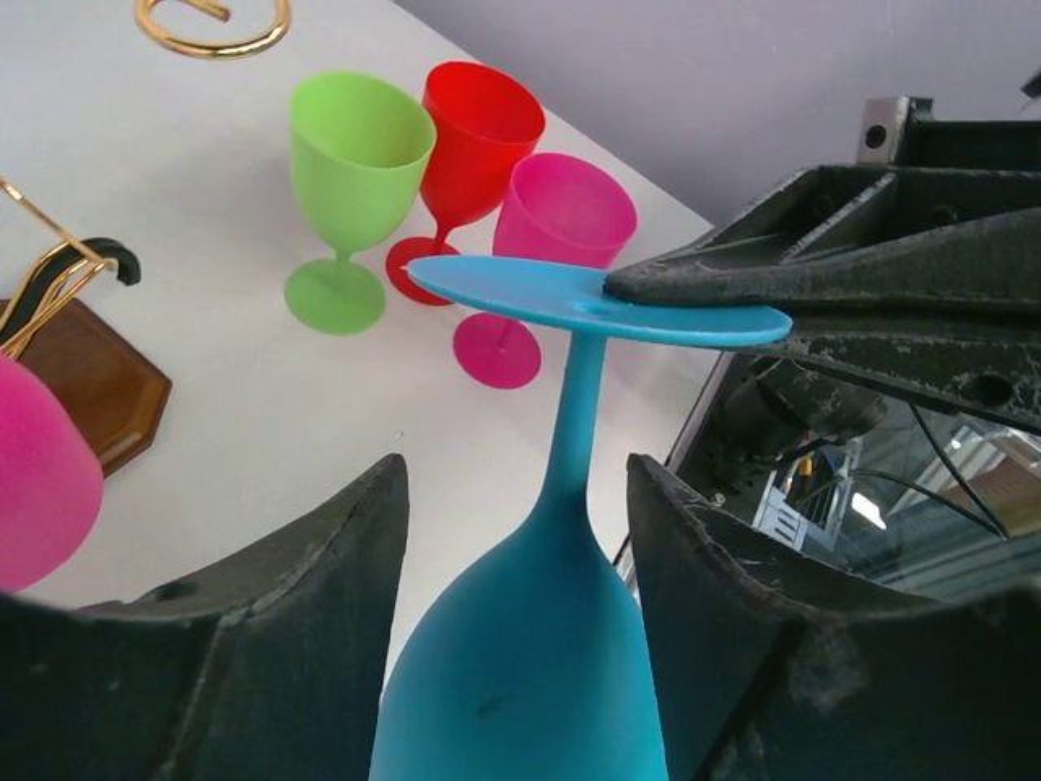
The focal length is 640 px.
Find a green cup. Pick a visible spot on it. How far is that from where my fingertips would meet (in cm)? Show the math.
Where the fingertips would meet: at (516, 470), depth ≈ 14.9 cm
Green cup: at (363, 137), depth ≈ 40.6 cm
Forward = object depth - fingertip depth = 40.6 - 14.9 = 25.7 cm
Right of the fingertips ≈ -10.2 cm
Down from the fingertips ≈ -18.2 cm
Straight-line distance = √(forward² + right² + down²) = √(25.7² + (-10.2)² + (-18.2)²) = 33.1 cm
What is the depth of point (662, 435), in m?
0.54
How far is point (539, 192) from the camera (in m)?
0.42
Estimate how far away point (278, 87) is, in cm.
60.5
